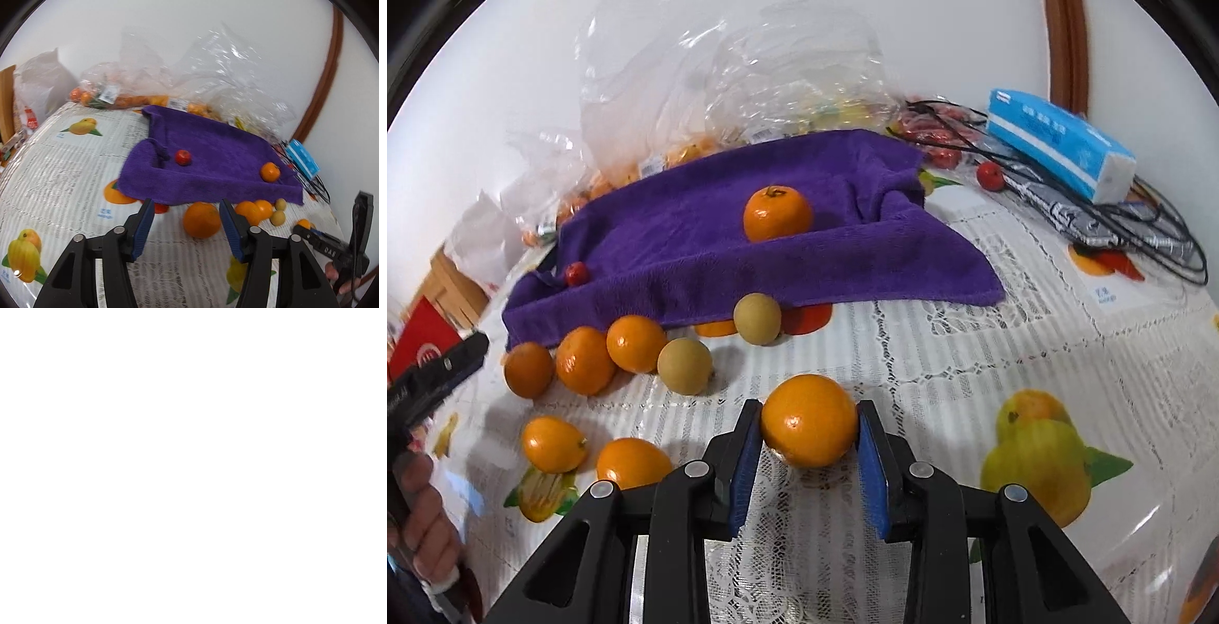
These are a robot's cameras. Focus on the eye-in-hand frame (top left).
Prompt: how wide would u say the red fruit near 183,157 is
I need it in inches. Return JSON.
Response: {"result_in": 1.0}

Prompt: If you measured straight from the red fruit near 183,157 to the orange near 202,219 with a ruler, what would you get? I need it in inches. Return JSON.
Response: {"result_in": 4.2}

